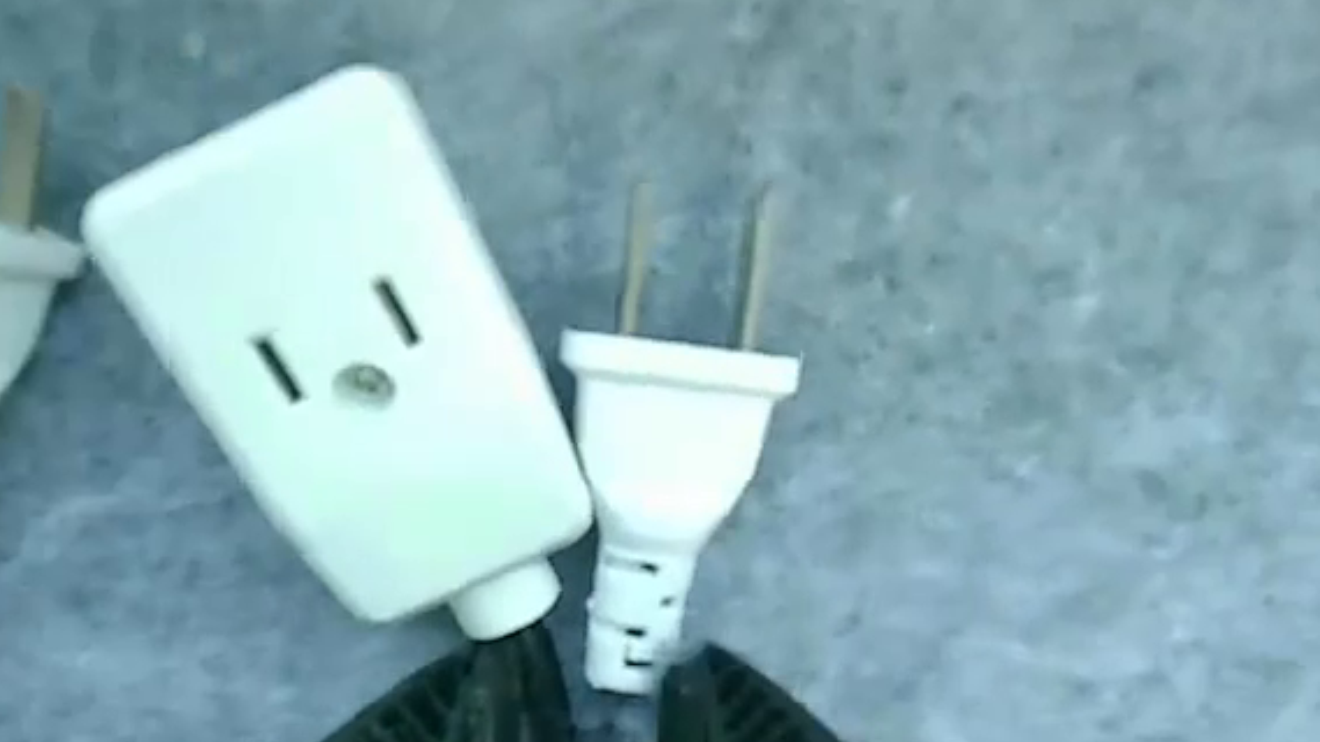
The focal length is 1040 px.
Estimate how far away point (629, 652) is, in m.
0.114
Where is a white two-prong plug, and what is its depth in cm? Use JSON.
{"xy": [676, 437], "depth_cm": 10.5}
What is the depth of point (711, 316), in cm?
11.7
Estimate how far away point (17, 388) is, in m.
0.125
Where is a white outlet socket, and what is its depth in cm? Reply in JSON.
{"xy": [335, 342], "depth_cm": 9.9}
